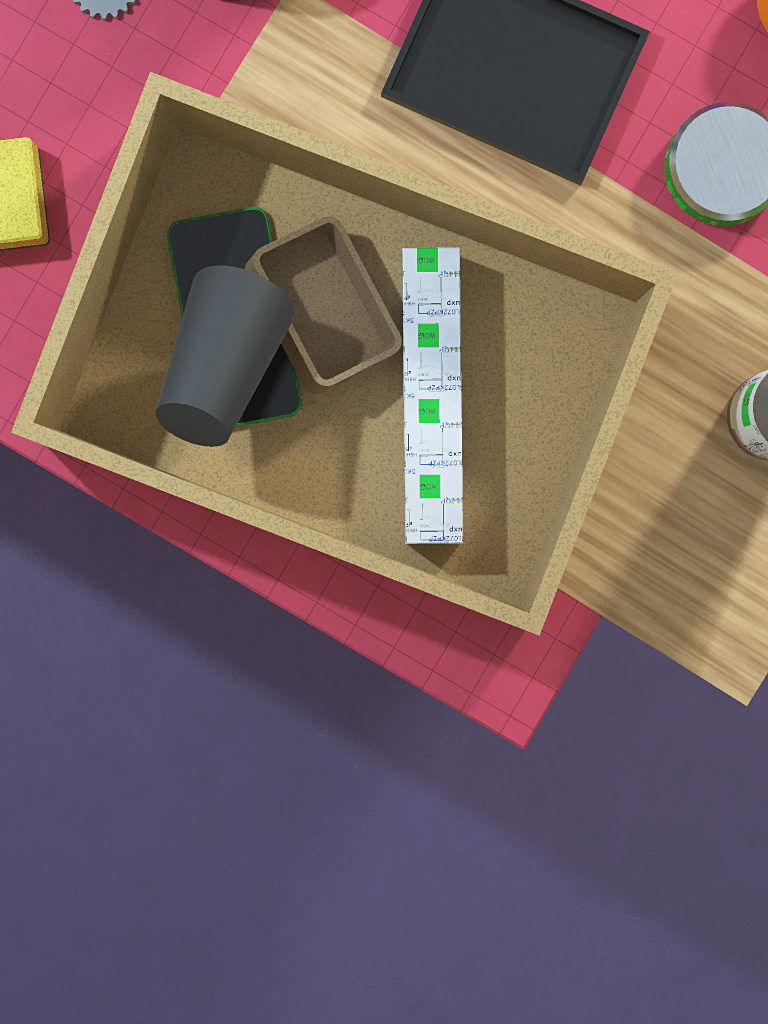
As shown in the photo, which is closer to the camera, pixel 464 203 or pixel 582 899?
pixel 464 203

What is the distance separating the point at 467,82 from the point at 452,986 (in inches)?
43.58

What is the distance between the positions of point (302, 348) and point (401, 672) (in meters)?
0.25

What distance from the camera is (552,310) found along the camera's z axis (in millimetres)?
1563

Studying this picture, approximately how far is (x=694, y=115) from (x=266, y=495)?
1.345 feet

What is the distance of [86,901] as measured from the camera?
7.576ft

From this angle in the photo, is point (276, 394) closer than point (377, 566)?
No

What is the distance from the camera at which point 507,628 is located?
5.134ft

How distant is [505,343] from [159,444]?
262 mm

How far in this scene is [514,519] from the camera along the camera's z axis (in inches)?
61.49

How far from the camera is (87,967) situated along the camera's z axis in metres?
2.31

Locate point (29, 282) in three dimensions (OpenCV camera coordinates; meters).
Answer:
(-0.258, -0.167, 1.568)

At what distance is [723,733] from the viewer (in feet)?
7.58

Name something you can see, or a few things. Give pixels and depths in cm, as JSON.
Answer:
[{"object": "tray", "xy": [327, 305], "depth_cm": 155.2}, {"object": "cup", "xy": [221, 352], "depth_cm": 144.3}]

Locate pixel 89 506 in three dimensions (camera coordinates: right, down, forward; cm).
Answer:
(-31.6, -0.6, 231.3)

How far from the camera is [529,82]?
1565mm

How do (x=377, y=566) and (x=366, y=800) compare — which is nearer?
(x=377, y=566)

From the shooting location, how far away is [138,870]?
2309mm
